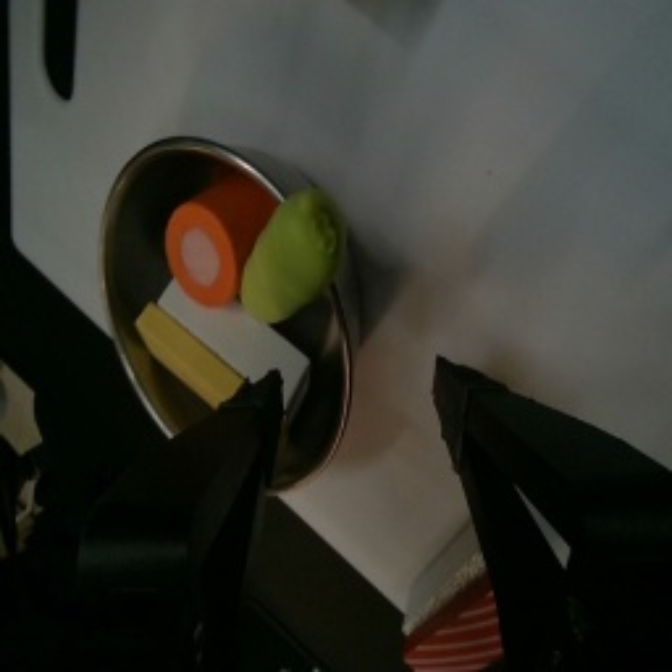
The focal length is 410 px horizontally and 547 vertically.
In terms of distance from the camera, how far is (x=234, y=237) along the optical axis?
15.3 centimetres

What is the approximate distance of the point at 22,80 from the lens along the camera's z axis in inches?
9.60

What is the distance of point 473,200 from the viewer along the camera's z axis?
0.162m

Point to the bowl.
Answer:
(148, 242)

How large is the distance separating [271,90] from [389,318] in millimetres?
94

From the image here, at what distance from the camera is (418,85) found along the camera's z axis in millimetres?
157

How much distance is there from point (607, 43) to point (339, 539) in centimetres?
22.9

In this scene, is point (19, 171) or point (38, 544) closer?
point (19, 171)

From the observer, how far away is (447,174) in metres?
0.163

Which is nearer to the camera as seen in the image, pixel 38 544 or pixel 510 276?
pixel 510 276

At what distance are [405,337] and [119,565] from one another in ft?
0.475

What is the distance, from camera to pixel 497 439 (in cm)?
9.9

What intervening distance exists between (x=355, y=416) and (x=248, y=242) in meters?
0.098

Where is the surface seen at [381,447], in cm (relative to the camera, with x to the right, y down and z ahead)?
(2.5, 4.4, 22.2)

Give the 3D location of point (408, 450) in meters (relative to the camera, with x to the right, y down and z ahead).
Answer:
(0.038, 0.044, 0.215)

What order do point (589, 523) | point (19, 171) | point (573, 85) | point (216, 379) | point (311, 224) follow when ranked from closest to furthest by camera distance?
1. point (589, 523)
2. point (311, 224)
3. point (573, 85)
4. point (216, 379)
5. point (19, 171)

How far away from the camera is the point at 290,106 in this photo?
0.181 metres

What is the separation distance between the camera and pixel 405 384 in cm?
20.2
